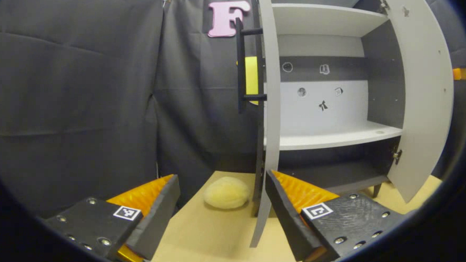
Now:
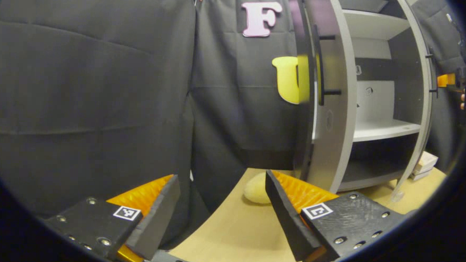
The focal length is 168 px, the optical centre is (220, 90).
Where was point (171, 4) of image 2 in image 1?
[138, 7]
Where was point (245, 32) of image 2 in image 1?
[210, 33]
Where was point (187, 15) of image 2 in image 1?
[154, 17]
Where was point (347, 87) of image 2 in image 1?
[267, 92]
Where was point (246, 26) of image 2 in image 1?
[211, 26]
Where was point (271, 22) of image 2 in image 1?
[238, 21]
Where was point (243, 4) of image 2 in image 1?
[211, 4]
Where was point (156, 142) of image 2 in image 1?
[119, 145]
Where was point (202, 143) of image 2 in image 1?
[168, 146]
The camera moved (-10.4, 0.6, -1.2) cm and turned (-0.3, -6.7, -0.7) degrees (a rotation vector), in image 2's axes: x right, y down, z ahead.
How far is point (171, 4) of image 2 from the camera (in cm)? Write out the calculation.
Same point in image 1: (138, 7)
Lens distortion: too large to triangulate
Estimated depth: about 93.5 cm
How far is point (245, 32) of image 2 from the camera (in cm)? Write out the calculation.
Same point in image 1: (210, 33)
Lens distortion: too large to triangulate
Estimated depth: about 105.7 cm
